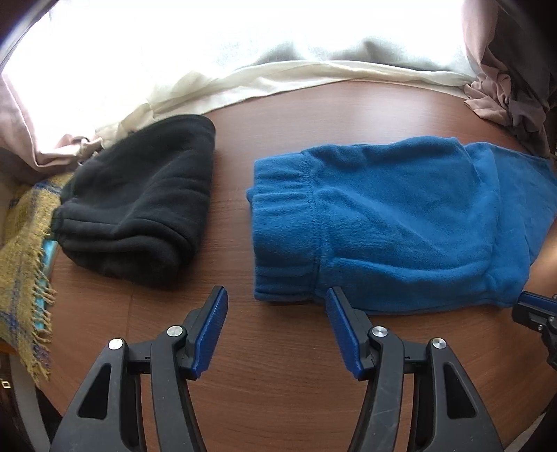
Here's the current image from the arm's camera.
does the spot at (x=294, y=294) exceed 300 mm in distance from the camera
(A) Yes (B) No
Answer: B
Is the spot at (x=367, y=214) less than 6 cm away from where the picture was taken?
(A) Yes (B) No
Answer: B
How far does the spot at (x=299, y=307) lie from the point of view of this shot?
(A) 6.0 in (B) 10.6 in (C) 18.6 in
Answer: A
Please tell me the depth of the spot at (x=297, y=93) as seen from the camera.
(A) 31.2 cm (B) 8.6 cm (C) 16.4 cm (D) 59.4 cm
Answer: A
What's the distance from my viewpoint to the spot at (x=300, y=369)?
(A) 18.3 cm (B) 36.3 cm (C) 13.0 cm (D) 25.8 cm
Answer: C
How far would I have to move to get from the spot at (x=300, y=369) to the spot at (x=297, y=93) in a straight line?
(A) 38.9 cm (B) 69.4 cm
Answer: A
